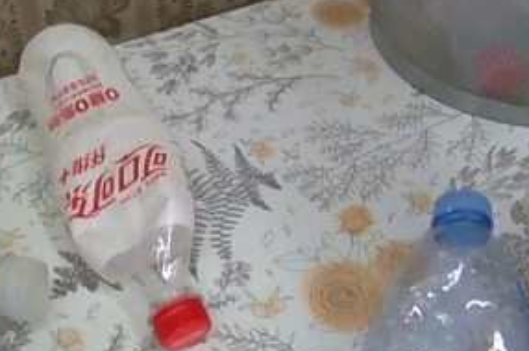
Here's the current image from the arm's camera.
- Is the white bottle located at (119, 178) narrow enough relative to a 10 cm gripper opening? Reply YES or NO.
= YES.
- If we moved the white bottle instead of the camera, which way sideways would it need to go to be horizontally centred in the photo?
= right
